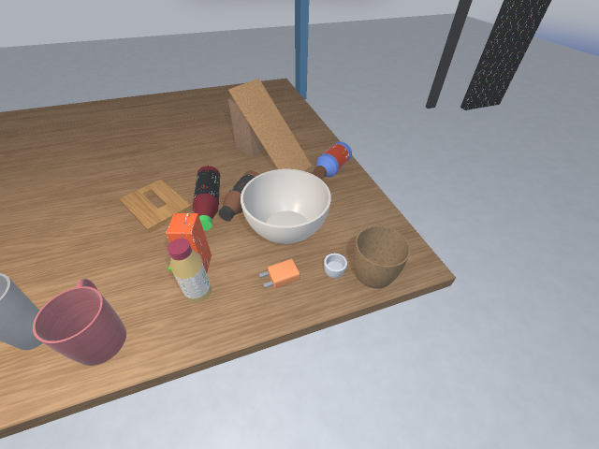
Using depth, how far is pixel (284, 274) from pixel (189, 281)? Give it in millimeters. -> 151 millimeters
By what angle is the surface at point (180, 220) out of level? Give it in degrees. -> 0 deg
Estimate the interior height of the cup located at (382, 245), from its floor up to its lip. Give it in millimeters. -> 74 millimeters
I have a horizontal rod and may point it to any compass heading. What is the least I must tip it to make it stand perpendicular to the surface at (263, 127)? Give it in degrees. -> 46 deg
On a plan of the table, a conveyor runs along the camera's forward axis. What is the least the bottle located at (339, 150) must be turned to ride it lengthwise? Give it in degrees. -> 34 deg
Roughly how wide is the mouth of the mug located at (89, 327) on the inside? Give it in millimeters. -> 73 millimeters
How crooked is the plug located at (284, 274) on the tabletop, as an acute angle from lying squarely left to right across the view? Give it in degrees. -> 23 deg
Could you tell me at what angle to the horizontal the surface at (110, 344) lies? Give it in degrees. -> 85 deg
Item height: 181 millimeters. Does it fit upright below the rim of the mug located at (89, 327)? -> no
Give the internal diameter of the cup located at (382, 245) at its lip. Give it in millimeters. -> 82 millimeters
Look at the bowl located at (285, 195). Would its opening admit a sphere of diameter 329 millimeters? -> no
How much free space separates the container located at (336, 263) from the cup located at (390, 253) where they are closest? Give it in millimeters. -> 11 millimeters
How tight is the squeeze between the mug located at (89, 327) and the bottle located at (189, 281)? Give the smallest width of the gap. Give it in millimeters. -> 89 millimeters
